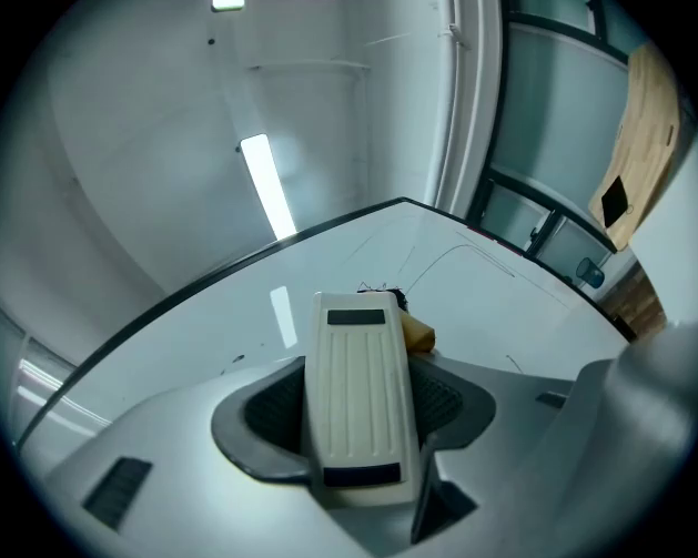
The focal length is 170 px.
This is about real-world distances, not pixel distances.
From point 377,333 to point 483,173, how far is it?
2.090 m

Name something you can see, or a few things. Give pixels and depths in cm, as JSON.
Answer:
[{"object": "eraser", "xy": [356, 384], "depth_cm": 8.6}]

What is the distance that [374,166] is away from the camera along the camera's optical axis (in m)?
1.750

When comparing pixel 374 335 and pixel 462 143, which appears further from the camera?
pixel 462 143

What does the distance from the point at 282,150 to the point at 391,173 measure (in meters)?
1.162

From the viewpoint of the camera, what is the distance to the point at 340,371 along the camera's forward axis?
0.090 m

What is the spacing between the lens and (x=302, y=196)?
5.737 ft

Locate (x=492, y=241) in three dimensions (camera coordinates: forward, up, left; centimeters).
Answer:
(24.8, 6.9, -26.2)

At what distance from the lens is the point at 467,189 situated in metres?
1.333

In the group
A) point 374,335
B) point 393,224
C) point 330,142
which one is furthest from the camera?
point 330,142

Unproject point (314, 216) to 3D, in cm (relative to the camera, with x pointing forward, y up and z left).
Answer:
(200.7, 78.2, 43.2)

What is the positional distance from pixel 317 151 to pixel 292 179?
413 millimetres

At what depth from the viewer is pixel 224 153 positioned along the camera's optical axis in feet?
3.342

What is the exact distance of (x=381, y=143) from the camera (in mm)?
1500

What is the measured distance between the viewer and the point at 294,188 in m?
1.629

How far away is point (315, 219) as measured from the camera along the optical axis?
2041 millimetres

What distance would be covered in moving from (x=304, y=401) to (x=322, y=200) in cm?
214.5

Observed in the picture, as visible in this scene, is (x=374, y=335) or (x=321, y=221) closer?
(x=374, y=335)
